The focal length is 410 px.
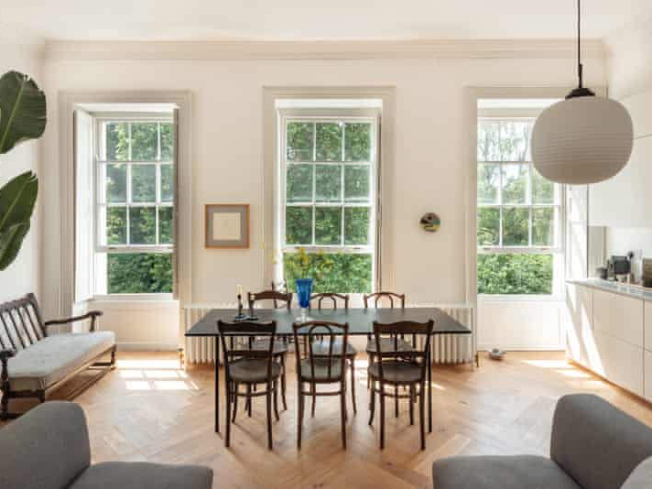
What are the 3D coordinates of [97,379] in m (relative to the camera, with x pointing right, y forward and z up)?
(-2.29, 3.95, -1.35)

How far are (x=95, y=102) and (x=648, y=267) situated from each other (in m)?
6.03

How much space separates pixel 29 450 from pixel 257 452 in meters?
1.57

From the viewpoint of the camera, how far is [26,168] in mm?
4195

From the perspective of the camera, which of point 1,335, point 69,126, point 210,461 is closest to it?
point 210,461

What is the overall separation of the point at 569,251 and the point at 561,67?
6.85 ft

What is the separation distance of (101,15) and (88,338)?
10.5ft

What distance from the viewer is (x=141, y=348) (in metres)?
4.92

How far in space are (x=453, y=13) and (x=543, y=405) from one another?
369cm

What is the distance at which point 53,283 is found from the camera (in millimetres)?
4467

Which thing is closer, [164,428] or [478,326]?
[164,428]

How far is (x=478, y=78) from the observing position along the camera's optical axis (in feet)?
15.3

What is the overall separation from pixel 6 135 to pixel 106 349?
2373mm

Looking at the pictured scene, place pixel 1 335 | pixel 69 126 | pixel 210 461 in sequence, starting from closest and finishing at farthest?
pixel 210 461
pixel 1 335
pixel 69 126

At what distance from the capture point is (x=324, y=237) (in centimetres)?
497

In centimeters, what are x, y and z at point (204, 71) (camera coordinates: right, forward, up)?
(-138, 454, 196)

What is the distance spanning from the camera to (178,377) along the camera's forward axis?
13.4 feet

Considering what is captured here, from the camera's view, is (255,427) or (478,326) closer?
(255,427)

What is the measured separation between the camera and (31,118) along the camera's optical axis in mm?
2536

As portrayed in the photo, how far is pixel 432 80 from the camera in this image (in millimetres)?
4642

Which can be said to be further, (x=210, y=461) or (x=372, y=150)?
(x=372, y=150)

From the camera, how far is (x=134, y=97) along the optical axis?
450cm

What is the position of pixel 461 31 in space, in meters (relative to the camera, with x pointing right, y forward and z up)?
(1.42, 4.35, 2.24)
